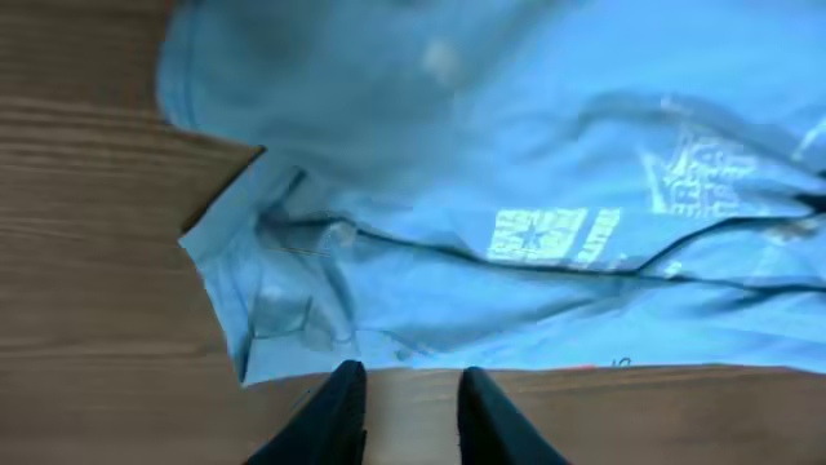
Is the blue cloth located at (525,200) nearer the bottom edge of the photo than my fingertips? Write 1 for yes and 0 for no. 0
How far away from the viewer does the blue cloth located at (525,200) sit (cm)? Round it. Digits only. 22
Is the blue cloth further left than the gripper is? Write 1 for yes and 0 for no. 0
